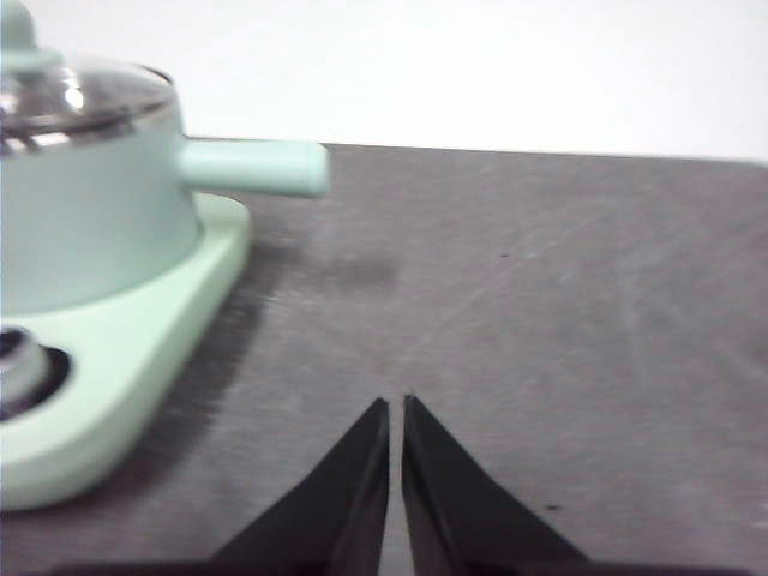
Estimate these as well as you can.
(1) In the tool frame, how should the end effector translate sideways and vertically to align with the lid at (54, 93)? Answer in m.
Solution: 0.161 metres left; 0.065 metres up
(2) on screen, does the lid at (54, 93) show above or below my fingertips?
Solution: above
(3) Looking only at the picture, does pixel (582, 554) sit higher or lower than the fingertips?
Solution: lower
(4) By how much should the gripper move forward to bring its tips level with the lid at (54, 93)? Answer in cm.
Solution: 16.8 centimetres
